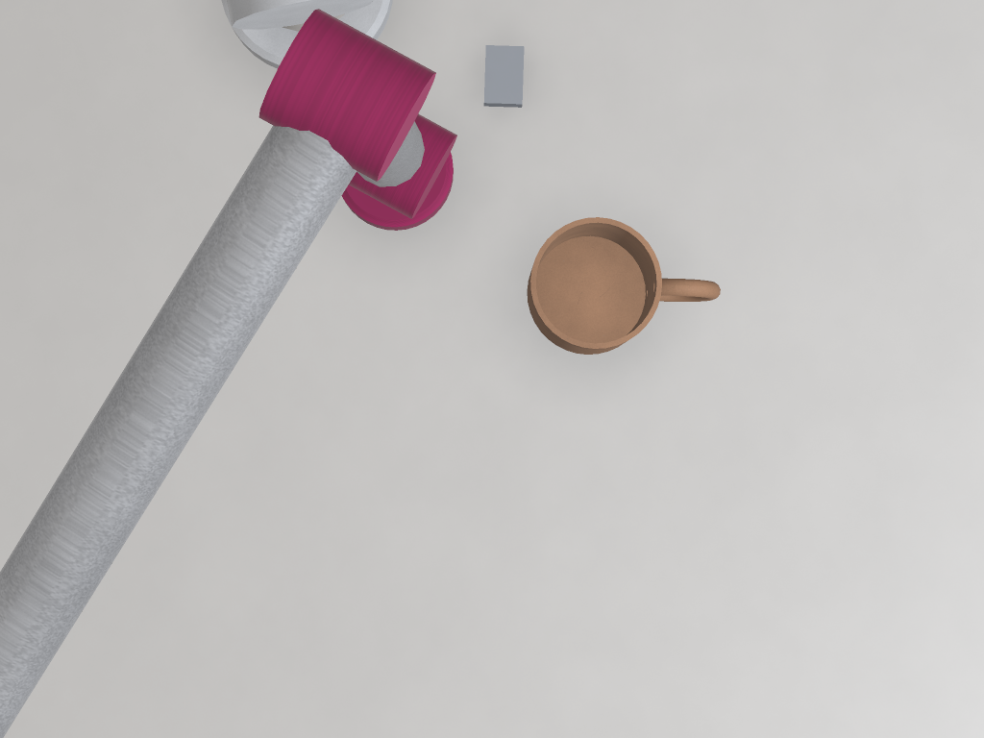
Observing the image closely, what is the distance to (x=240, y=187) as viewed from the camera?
1287 mm

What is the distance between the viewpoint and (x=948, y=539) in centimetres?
178.9

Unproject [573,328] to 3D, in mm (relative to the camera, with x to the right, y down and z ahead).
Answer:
(48, -24, 1787)

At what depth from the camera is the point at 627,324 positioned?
1.787 metres

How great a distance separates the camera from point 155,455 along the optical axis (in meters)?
1.316

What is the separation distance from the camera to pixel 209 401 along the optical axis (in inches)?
51.87

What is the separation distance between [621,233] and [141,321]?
0.977ft

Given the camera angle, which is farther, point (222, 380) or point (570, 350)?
point (570, 350)

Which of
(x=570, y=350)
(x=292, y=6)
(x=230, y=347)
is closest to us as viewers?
(x=230, y=347)

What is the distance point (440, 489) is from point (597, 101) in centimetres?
25.0

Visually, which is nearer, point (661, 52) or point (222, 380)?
point (222, 380)

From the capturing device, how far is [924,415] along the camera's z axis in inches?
70.51

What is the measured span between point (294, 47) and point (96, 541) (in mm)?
241

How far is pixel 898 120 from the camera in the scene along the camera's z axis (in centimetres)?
179.5

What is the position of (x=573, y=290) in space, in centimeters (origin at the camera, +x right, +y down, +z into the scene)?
(4.8, -4.7, 178.7)

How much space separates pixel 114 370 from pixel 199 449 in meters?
0.069

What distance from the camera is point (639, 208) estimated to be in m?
1.793
